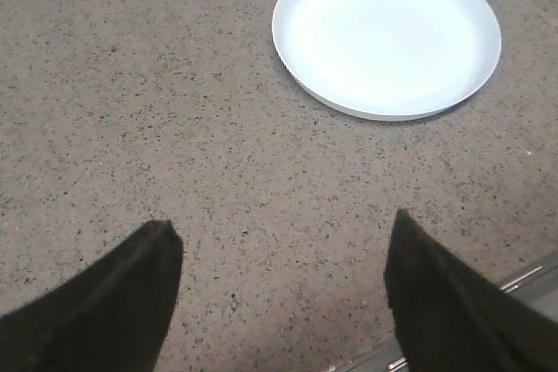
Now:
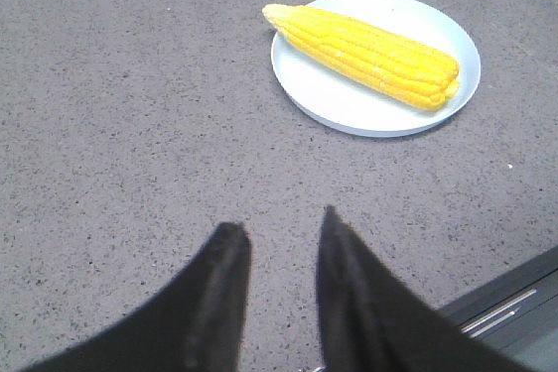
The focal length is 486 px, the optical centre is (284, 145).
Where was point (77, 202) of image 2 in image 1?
[66, 193]
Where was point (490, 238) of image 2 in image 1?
[506, 233]
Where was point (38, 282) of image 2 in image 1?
[26, 280]
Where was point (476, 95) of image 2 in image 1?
[494, 73]
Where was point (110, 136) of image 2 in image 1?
[99, 119]
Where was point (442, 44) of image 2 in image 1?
[458, 13]
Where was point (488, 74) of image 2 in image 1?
[507, 48]
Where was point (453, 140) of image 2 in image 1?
[468, 123]
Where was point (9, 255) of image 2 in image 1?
out of view
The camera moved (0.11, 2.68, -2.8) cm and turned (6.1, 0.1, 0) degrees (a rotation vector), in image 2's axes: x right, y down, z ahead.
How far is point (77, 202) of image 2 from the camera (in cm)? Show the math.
Same point in image 1: (66, 193)
Lens distortion: small
Corrected for the turn = (66, 193) rotated by (-6.1, -0.1, 0) degrees = (61, 246)
Shift in y = 246 - 202 = 44 px
Pixels from centre = 246 - 145 = 101 px
Depth = (focal length × move down - pixels from centre × move ahead) / shift = (486 × 2.68 - 101 × (-2.8)) / 44 = (1302.48 - (-282.8)) / 44 = 1585.28 / 44 = 36.0 cm
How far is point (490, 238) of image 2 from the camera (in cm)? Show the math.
Same point in image 1: (506, 233)
Lens distortion: small
Corrected for the turn = (506, 233) rotated by (-6.1, -0.1, 0) degrees = (511, 288)
Shift in y = 288 - 238 = 50 px
Pixels from centre = 288 - 145 = 143 px
Depth = (focal length × move down - pixels from centre × move ahead) / shift = (486 × 2.68 - 143 × (-2.8)) / 50 = (1302.48 - (-400.4)) / 50 = 1702.88 / 50 = 34.1 cm
